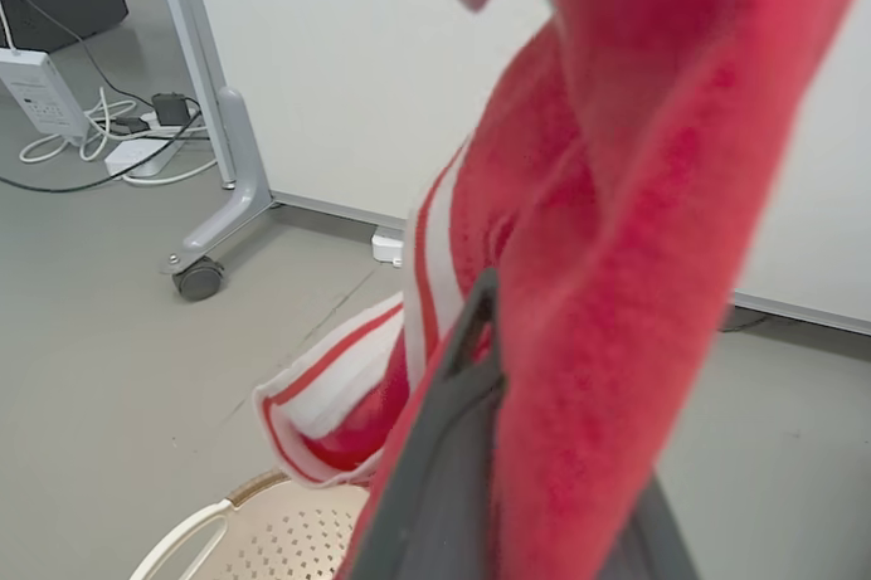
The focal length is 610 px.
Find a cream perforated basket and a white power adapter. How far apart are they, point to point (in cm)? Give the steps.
Cream perforated basket: at (278, 526), depth: about 48.3 cm
White power adapter: at (27, 71), depth: about 103.4 cm
Offset across the image: about 85.7 cm
Depth offset = 103.4 - 48.3 = 55.1 cm
Straight-line distance = sqrt(offset across the image^2 + depth offset^2) = sqrt(85.7^2 + 55.1^2) = 101.9 cm
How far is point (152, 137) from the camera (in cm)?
120.1
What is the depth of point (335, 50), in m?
0.754
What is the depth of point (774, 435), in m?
0.683
